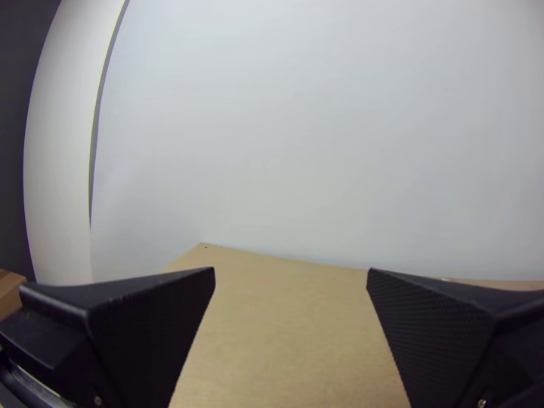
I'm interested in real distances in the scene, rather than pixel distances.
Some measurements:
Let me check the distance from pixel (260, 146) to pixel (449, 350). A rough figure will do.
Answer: 54 cm
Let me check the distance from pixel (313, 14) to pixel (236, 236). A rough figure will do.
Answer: 56 cm
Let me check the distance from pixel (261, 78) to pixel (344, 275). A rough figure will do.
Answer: 46 cm
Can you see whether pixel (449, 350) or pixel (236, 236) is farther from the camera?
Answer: pixel (236, 236)
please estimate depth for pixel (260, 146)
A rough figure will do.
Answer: 56 cm
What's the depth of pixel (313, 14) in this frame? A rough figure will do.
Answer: 49 cm
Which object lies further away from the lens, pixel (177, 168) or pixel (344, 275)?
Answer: pixel (177, 168)
